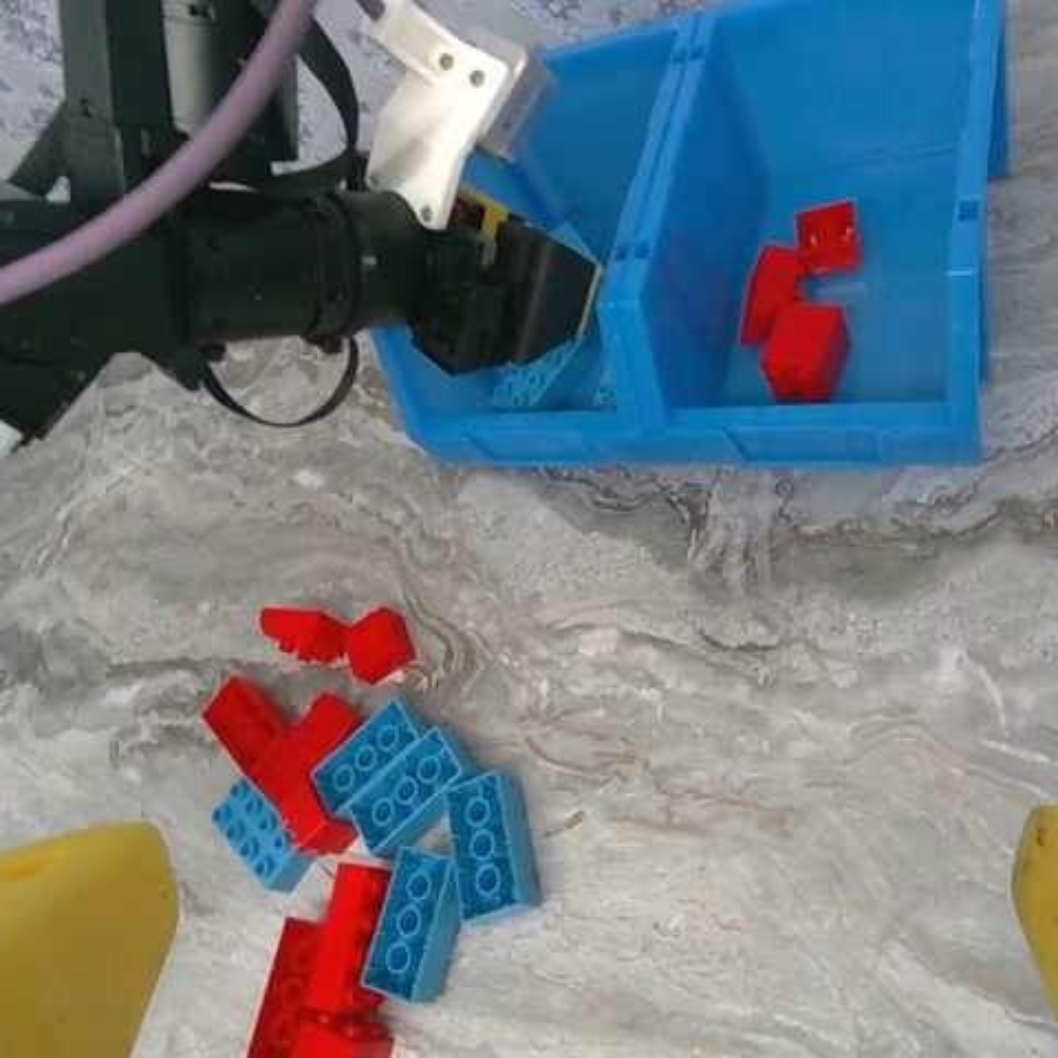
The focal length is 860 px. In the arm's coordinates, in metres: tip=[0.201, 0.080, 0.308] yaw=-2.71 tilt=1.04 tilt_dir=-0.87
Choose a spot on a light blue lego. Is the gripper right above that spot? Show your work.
Light blue lego: pixel (252, 825)
Spot straight below the gripper: (930, 980)
Error right in the picture ≈ -0.334 m
Error up in the picture ≈ 0.089 m
Picture right, in the arm's axes = (cos(yaw), sin(yaw)) = (cos(-2.71), sin(-2.71)) = (-0.908, -0.418)
Picture up, in the arm's axes = (-sin(yaw), cos(yaw)) = (0.418, -0.908)
Move = error right × picture right + error up × picture up = -0.334 × (-0.908, -0.418) + 0.089 × (0.418, -0.908) = (0.340, 0.059) m
New position = tip + move = (0.201, 0.080) + (0.340, 0.059) = (0.541, 0.139) m
Length of the move = √(0.340² + 0.059²) = 0.345 m
Lined up (within 0.02 m)? 0.345 ≥ 0.02, so no
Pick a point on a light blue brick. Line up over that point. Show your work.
Light blue brick: pixel (397, 726)
Spot straight below the gripper: (930, 980)
Error right in the picture ≈ -0.244 m
Error up in the picture ≈ 0.132 m
Picture right, in the arm's axes = (cos(yaw), sin(yaw)) = (cos(-2.71), sin(-2.71)) = (-0.908, -0.418)
Picture up, in the arm's axes = (-sin(yaw), cos(yaw)) = (0.418, -0.908)
Move = error right × picture right + error up × picture up = -0.244 × (-0.908, -0.418) + 0.132 × (0.418, -0.908) = (0.277, -0.018) m
New position = tip + move = (0.201, 0.080) + (0.277, -0.018) = (0.478, 0.062) m
Length of the move = √(0.277² + (-0.018)²) = 0.278 m
Already lined up (within 0.02 m)? 0.278 ≥ 0.02, so no
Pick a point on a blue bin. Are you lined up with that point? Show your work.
Blue bin: pixel (693, 131)
Spot straight below the gripper: (930, 980)
Error right in the picture ≈ -0.020 m
Error up in the picture ≈ 0.382 m
Picture right, in the arm's axes = (cos(yaw), sin(yaw)) = (cos(-2.71), sin(-2.71)) = (-0.908, -0.418)
Picture up, in the arm's axes = (-sin(yaw), cos(yaw)) = (0.418, -0.908)
Move = error right × picture right + error up × picture up = -0.020 × (-0.908, -0.418) + 0.382 × (0.418, -0.908) = (0.178, -0.338) m
New position = tip + move = (0.201, 0.080) + (0.178, -0.338) = (0.379, -0.258) m
Length of the move = √(0.178² + (-0.338)²) = 0.382 m
Lined up (within 0.02 m)? 0.382 ≥ 0.02, so no
